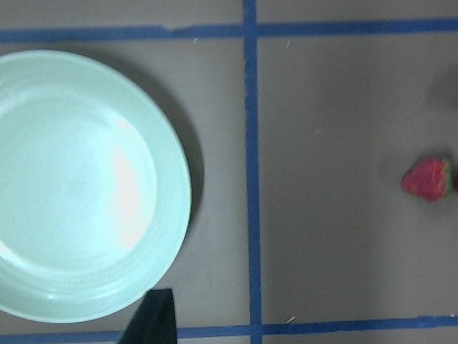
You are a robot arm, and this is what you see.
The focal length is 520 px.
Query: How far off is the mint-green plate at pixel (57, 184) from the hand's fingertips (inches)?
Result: Around 12.0in
